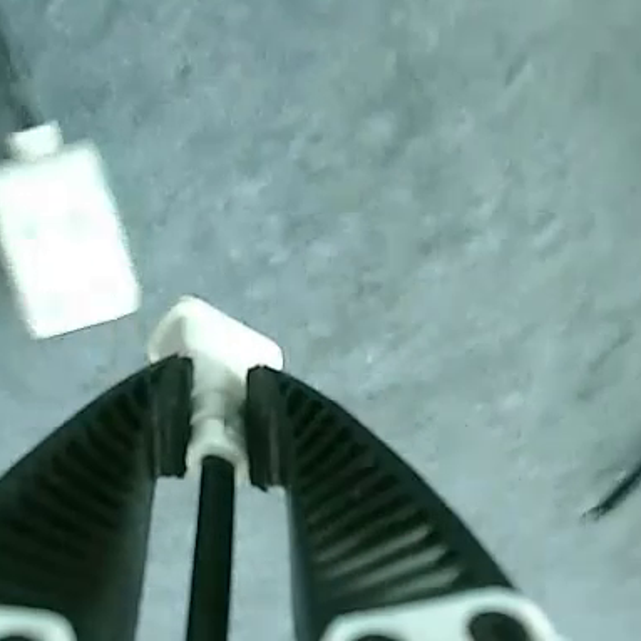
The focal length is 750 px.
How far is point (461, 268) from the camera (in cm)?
23.8
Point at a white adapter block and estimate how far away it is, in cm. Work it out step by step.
Location: (56, 223)
Edges: (25, 132), (89, 326)
Size in the image = √((89 − 25)² + (326 − 132)²) = 204 px
Actual size ≈ 5.6 cm
Distance from the camera = focal length × actual size ÷ size in the image = 750 × 5.6 ÷ 204 = 20.6 cm
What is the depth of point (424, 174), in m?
0.227
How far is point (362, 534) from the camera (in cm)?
8.9
